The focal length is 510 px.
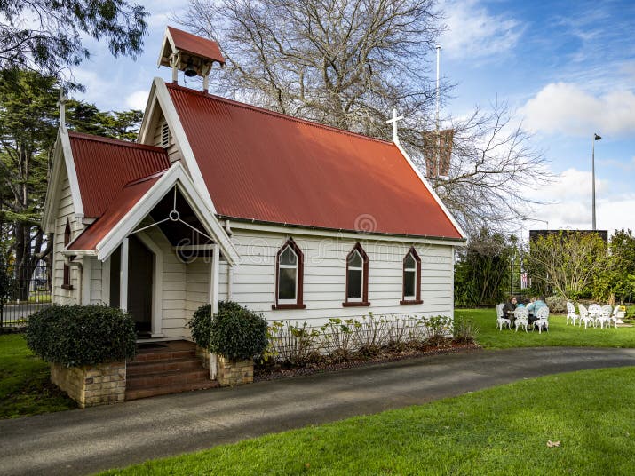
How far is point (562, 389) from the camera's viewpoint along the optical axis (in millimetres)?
10247

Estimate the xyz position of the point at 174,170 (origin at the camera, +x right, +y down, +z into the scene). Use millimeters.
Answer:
(-2850, -1354, 10067)

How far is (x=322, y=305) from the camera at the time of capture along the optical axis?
14051 mm

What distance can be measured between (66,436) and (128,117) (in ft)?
109

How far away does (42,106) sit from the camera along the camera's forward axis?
1281 inches

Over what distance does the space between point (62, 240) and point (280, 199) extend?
5.86 meters

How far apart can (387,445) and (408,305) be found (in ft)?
32.6

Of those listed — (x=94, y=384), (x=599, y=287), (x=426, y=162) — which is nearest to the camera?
(x=94, y=384)

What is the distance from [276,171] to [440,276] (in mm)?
7113

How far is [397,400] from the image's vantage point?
32.4 ft

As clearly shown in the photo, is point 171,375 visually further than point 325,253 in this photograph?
No

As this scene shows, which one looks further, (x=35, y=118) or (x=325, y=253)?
(x=35, y=118)

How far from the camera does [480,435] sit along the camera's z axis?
7.23m

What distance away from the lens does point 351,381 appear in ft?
37.8

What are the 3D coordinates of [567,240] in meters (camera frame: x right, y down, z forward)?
(15.14, 0.13, 31.03)

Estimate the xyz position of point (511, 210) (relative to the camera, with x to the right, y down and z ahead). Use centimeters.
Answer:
(902, -130, 2369)

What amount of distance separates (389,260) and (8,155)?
35822 mm

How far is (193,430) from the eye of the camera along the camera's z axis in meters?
7.75

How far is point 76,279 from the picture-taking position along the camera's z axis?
1187 centimetres

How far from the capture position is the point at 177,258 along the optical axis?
40.6 ft

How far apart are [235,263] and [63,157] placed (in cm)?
580

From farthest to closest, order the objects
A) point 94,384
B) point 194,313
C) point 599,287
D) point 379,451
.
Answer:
1. point 599,287
2. point 194,313
3. point 94,384
4. point 379,451

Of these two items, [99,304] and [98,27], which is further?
[98,27]
